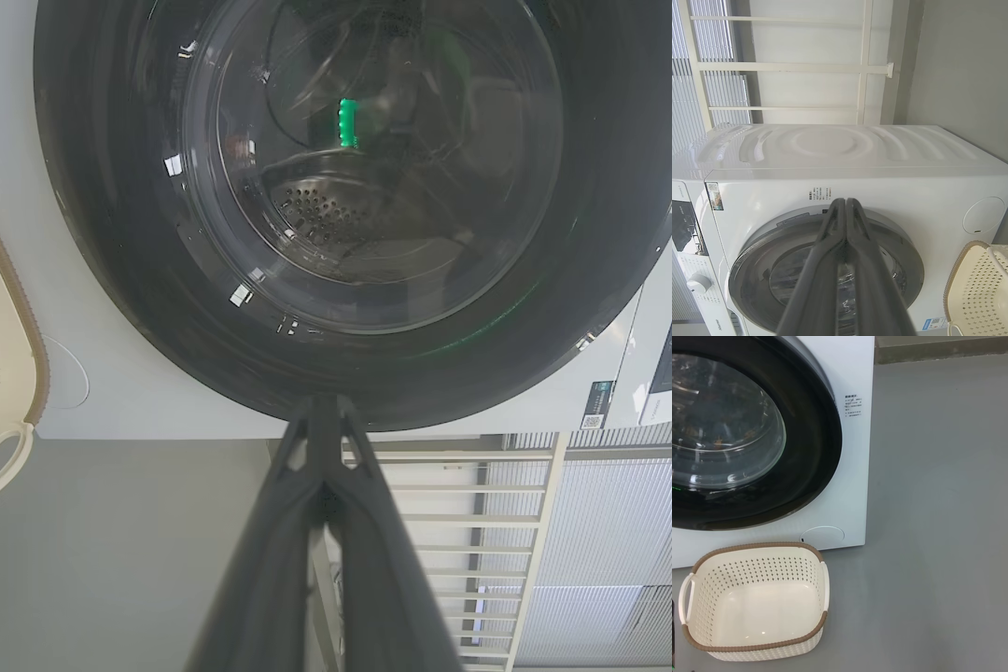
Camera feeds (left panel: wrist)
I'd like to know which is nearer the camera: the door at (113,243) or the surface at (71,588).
the door at (113,243)
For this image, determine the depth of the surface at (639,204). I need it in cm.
30.5 centimetres
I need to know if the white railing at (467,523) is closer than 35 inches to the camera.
no
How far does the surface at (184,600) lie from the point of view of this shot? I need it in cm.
94.2 centimetres
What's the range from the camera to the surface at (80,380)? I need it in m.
0.487 metres
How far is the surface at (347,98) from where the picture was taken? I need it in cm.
34.3 centimetres
